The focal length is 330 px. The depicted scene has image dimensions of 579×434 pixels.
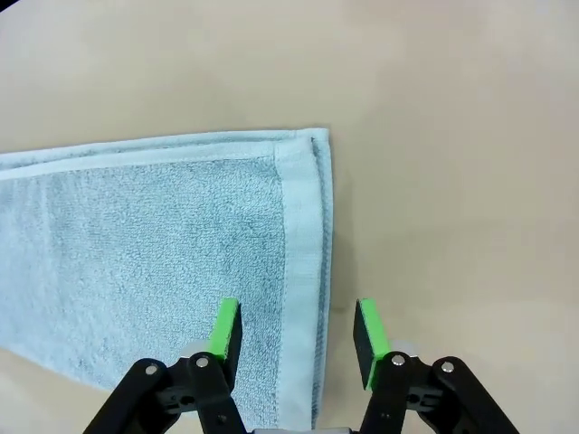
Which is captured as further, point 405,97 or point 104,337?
point 104,337

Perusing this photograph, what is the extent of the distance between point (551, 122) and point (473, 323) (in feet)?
0.403

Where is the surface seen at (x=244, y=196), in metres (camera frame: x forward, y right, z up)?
(0.165, -0.023, 0.014)

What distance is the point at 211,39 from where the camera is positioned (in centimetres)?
15.5

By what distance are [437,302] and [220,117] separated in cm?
15.1

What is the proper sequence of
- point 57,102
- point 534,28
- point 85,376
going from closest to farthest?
point 534,28, point 57,102, point 85,376

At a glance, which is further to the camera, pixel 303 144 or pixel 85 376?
pixel 85 376

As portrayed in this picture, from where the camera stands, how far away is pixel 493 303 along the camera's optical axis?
15.6cm

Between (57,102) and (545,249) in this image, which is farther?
(57,102)

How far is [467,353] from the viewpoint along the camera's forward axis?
0.162 m

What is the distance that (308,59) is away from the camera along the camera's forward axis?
0.150 meters

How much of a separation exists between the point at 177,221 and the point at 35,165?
0.130 m

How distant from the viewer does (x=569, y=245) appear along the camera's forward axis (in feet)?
0.470

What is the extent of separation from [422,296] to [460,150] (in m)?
0.078

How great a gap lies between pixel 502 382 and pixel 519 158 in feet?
0.454

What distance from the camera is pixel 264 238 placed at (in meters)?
0.167

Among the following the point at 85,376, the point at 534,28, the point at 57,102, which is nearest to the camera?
the point at 534,28

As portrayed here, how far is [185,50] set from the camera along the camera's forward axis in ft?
0.518

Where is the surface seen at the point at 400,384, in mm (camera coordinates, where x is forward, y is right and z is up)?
(85, 32, -47)

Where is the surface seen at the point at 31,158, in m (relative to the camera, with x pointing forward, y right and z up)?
(0.184, -0.191, 0.048)

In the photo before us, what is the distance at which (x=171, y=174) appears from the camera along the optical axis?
169 mm

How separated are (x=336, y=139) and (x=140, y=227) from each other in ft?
0.391

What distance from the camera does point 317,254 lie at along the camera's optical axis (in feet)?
0.537
